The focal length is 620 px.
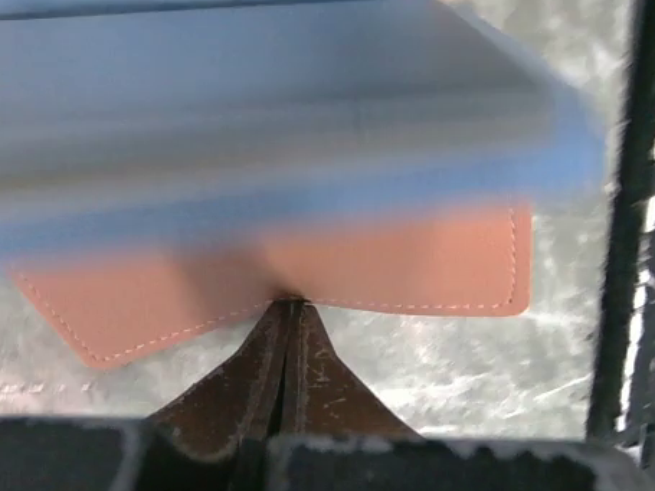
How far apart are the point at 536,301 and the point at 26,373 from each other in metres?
0.132

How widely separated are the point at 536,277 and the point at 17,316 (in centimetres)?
13.1

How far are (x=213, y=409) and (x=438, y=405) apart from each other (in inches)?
4.21

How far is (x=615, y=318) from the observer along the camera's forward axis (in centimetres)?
18.0

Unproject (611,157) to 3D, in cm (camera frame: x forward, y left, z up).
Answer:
(16.2, -7.4, 2.3)

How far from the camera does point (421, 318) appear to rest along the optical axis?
0.539 feet

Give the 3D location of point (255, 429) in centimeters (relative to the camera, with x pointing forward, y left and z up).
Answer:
(7.5, 0.9, -2.2)

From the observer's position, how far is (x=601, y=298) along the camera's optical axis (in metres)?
0.177

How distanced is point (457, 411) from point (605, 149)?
82 mm

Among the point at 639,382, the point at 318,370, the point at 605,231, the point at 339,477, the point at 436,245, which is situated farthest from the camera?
the point at 639,382

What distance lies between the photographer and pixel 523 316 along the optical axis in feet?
0.565

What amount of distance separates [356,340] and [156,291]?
0.174 feet

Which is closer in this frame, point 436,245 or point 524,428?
point 436,245

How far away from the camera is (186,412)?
0.081 m

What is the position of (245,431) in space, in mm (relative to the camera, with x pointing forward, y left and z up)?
(75, 10, -23)

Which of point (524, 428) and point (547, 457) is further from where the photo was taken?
point (524, 428)

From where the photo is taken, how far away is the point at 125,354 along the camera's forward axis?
0.151 meters

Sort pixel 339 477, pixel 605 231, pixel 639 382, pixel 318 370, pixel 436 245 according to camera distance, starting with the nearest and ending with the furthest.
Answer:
pixel 339 477 < pixel 318 370 < pixel 436 245 < pixel 605 231 < pixel 639 382

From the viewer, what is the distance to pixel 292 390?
9.1 centimetres

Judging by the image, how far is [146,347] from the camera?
0.151 metres

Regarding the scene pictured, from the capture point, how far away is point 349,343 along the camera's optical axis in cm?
16.3

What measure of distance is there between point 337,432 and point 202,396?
22 mm

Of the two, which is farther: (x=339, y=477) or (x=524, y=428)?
(x=524, y=428)
